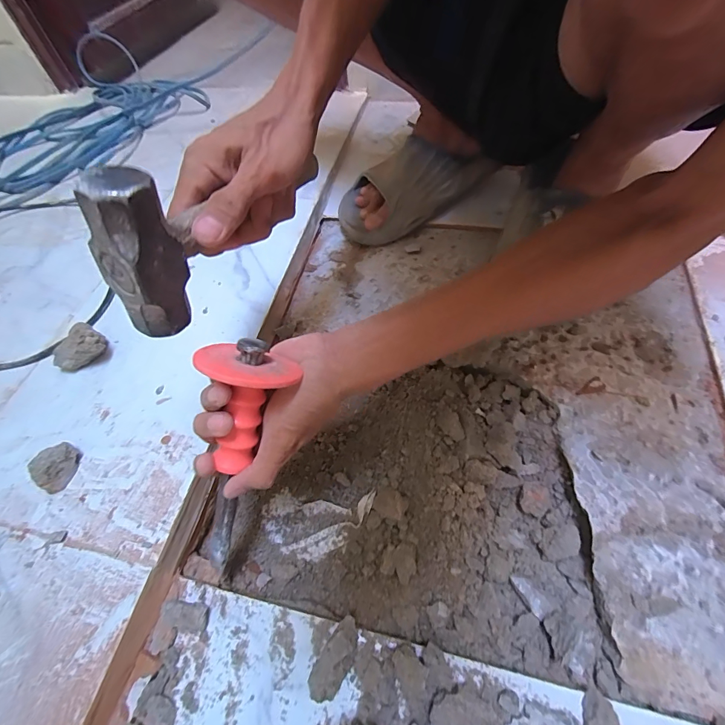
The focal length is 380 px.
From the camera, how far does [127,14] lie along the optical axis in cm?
96.4

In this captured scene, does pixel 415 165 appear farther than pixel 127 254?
Yes

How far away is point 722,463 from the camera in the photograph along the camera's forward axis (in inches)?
14.12

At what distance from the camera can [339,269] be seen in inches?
21.46

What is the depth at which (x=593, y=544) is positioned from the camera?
1.096 feet

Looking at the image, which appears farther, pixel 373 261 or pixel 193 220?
pixel 373 261

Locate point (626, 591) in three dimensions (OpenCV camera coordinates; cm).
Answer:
(21.7, 18.9, 31.0)

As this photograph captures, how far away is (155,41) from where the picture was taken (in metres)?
1.055

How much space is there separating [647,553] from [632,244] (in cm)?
26.1

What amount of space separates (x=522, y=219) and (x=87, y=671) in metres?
0.603

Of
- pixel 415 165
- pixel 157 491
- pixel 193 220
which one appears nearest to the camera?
pixel 193 220

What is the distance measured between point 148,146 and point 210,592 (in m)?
0.773

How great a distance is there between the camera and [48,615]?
300 millimetres

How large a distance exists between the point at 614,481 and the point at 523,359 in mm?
150

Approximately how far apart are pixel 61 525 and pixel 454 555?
0.355 meters

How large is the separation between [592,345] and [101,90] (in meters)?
1.075

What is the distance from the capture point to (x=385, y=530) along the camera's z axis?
380 millimetres

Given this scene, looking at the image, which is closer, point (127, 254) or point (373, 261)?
point (127, 254)

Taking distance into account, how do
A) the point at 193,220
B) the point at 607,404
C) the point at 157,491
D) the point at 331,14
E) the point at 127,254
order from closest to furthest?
the point at 127,254, the point at 193,220, the point at 331,14, the point at 157,491, the point at 607,404

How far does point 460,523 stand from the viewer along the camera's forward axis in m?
0.353

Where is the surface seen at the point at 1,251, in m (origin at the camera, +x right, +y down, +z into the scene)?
(-0.540, -0.167, 0.563)

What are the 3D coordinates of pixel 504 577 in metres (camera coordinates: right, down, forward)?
(0.129, 0.195, 0.342)

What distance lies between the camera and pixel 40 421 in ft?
1.305
